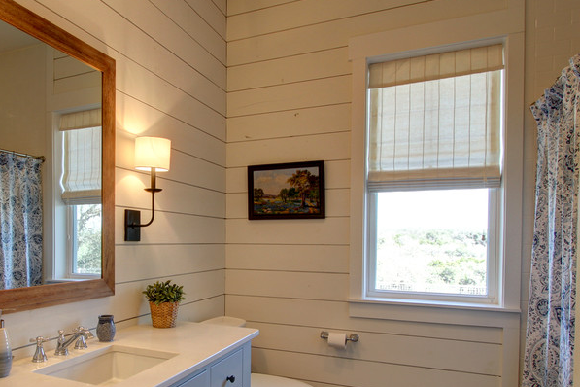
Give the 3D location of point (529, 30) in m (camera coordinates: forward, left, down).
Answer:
(2.62, -1.25, -0.84)

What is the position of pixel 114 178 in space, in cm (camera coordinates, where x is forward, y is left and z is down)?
(179, 79, -7)

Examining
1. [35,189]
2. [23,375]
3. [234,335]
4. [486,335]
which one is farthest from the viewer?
[486,335]

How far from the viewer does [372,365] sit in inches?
103

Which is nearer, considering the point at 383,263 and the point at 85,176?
the point at 85,176

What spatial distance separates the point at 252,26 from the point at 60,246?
2.13m

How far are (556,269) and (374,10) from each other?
178cm

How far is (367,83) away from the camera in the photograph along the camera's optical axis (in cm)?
285

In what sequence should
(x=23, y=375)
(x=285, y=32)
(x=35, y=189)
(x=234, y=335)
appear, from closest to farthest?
1. (x=23, y=375)
2. (x=35, y=189)
3. (x=234, y=335)
4. (x=285, y=32)

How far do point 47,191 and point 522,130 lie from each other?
241 centimetres

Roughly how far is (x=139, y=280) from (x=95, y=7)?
1.23 meters

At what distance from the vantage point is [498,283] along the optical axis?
2.54m

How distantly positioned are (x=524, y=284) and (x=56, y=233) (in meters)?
2.38

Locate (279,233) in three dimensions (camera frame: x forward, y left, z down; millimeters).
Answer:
(2856, 89, 285)

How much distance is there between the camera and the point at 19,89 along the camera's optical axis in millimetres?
1379

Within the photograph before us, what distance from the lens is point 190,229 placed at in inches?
96.6

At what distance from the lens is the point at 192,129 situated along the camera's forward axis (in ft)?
8.32

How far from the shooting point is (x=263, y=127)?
2.96 m

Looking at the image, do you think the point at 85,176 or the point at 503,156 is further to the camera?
the point at 503,156

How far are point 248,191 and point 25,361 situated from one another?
73.2 inches

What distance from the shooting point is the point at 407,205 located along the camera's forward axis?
9.08 feet

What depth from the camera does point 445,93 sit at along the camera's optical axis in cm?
276

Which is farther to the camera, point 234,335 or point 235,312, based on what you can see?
point 235,312
